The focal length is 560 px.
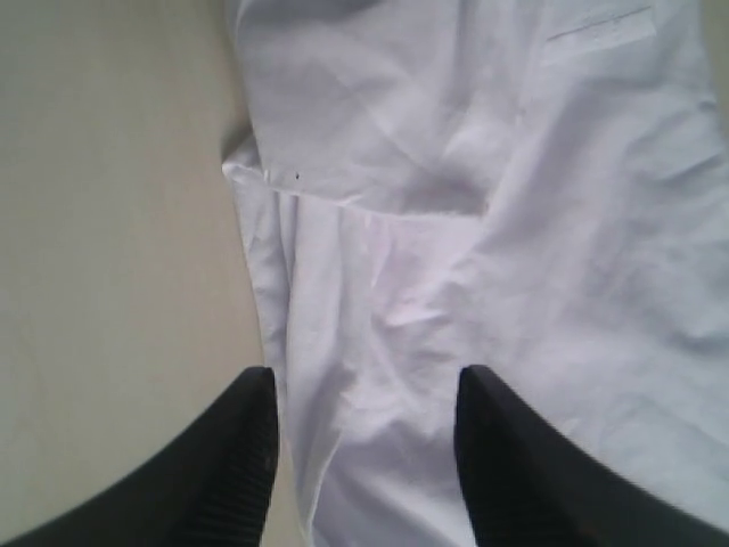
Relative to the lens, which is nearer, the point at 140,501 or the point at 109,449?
the point at 140,501

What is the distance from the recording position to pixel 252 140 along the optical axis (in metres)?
0.23

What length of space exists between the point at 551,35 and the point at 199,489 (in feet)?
0.73

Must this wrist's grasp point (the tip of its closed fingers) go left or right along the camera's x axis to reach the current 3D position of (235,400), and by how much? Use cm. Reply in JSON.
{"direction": "left", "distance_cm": 2.4}

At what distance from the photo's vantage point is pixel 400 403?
0.22 meters

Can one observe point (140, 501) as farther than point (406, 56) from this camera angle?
No

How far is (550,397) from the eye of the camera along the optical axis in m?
0.22

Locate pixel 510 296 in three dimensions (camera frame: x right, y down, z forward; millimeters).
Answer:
(58, 18, 220)

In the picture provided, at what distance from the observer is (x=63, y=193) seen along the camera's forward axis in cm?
23.8

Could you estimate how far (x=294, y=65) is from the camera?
203mm

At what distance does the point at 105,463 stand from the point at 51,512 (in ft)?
0.09

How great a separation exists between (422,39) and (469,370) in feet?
0.45

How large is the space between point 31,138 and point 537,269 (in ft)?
0.71

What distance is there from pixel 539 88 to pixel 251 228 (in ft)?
0.43

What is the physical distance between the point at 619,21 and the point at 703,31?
1.37 inches

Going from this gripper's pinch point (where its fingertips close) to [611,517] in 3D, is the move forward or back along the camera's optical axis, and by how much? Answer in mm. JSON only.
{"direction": "back", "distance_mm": 54}

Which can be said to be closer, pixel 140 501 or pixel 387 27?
pixel 140 501

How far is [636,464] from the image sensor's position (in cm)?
21.5

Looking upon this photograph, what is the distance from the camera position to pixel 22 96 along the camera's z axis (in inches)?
9.54

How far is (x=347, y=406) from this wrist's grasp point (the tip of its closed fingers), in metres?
0.10

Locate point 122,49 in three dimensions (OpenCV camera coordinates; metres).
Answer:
(-0.103, -0.087, 0.242)

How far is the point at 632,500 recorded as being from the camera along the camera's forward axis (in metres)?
0.07

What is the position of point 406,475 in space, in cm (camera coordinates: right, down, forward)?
(1.7, 8.6, 21.6)

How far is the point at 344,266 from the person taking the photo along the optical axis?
0.708 feet

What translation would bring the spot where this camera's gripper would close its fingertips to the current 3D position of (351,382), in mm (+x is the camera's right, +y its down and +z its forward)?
(-6, 16, 95)
